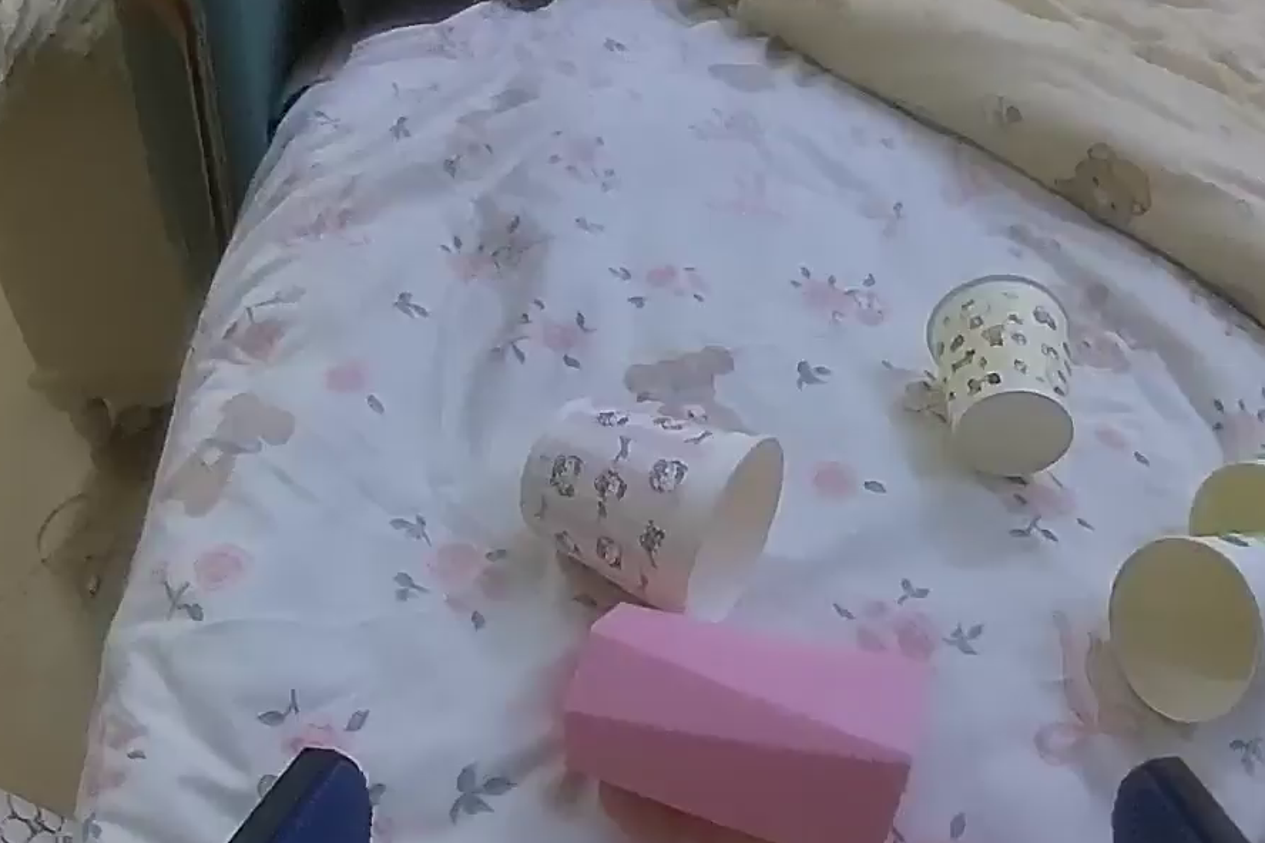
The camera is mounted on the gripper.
> Which way, left or right, should the view swing so the shot moves off the bear-print cup at pixel [997, 372] and onto the pink faceted cup at pixel [745, 751]?
Left.
> Shifting the bear-print cup at pixel [997, 372] which way, left or right in the camera view, would widen the horizontal gap between it and the pink faceted cup at pixel [745, 751]?
Right.
> Moving your eyes downward from the top of the picture, which do you hit first: the pink faceted cup at pixel [745, 751] or the bear-print cup at pixel [997, 372]?
The bear-print cup.
